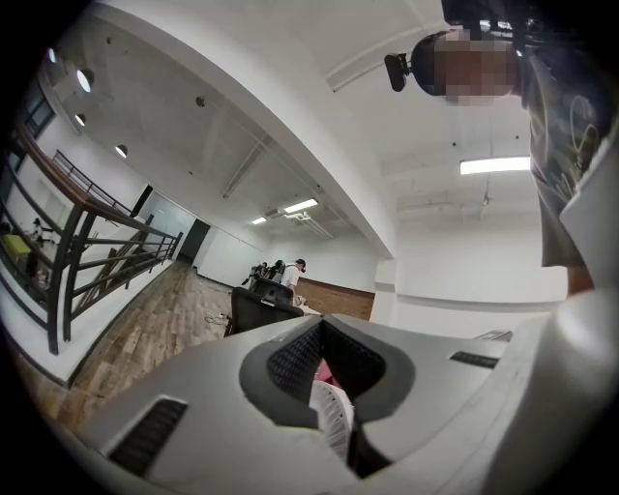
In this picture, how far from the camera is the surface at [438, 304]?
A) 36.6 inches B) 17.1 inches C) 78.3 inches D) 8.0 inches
C
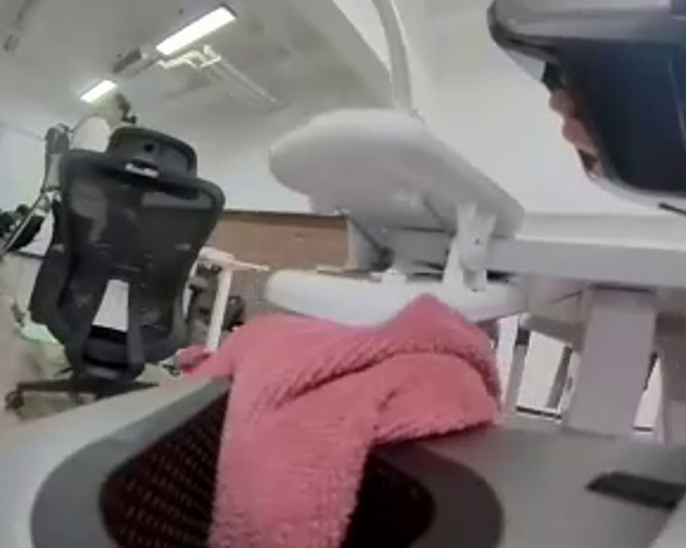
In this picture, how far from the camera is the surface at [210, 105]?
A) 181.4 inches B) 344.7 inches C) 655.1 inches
A
